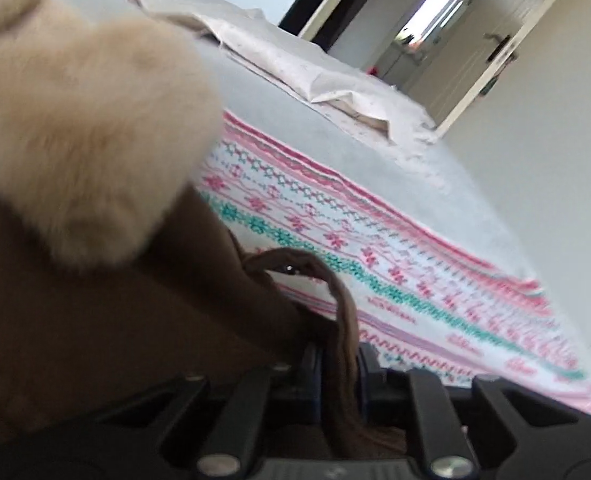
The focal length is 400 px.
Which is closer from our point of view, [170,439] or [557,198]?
[170,439]

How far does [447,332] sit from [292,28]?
5.938ft

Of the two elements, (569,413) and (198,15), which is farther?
(198,15)

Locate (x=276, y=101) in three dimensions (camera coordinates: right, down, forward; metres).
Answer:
(-0.020, -0.131, 0.363)

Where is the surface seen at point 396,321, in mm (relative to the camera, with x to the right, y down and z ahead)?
(46, 38, 178)

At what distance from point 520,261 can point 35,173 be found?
48.8 centimetres

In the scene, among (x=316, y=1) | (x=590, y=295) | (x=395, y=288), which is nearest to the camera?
(x=395, y=288)

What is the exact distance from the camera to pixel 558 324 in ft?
1.094

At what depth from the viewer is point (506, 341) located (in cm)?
23.5

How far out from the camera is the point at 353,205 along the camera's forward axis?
0.867 ft

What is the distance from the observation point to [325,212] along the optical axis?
23.0 cm

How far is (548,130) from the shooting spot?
1244 millimetres

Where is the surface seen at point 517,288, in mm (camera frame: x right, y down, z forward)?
(218, 46, 349)

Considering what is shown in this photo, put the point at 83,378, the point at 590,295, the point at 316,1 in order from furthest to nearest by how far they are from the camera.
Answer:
the point at 316,1, the point at 590,295, the point at 83,378

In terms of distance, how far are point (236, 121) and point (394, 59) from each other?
4023 mm

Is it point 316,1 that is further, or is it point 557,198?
point 316,1

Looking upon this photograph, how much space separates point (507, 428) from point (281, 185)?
18.2 centimetres

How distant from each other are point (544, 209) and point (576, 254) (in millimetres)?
220

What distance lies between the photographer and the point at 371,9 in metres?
3.036

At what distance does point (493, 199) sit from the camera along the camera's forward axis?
1.398 metres

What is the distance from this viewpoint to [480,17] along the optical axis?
182.6cm

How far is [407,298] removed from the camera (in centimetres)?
20.3

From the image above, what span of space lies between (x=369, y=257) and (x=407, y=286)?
0.027 metres
